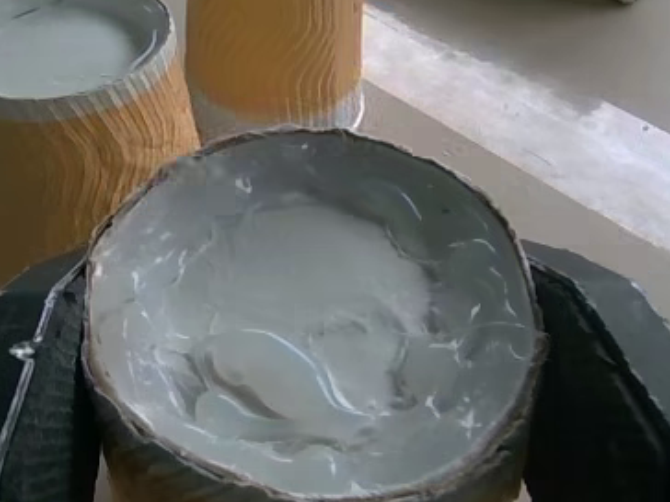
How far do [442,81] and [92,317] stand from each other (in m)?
0.245

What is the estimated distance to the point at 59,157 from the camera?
5.84 inches

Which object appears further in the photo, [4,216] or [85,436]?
[4,216]

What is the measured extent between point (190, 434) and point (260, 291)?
20 millimetres

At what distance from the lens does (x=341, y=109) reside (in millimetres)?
255

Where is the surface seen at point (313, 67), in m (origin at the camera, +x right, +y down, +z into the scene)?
(-0.007, -0.060, 0.235)

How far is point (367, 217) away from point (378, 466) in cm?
3.3

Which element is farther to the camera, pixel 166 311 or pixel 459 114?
pixel 459 114

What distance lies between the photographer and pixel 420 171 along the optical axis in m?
0.097

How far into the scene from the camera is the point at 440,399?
0.079 m

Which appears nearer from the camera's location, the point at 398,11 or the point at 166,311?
the point at 166,311

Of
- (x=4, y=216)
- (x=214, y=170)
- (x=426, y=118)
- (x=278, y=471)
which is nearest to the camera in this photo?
(x=278, y=471)

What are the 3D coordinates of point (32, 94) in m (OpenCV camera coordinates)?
(-0.063, -0.033, 0.143)

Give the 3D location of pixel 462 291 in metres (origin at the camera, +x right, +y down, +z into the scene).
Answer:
(0.014, 0.004, 0.087)

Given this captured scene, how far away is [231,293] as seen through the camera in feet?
0.286

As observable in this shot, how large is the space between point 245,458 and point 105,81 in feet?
0.331

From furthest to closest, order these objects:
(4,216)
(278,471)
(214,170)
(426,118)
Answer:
1. (426,118)
2. (4,216)
3. (214,170)
4. (278,471)

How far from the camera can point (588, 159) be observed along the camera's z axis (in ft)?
0.900

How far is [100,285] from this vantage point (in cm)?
8.3

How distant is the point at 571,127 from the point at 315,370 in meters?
0.233

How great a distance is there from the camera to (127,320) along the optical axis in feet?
0.268

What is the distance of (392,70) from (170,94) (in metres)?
0.163

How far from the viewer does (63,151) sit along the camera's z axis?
14.8 cm
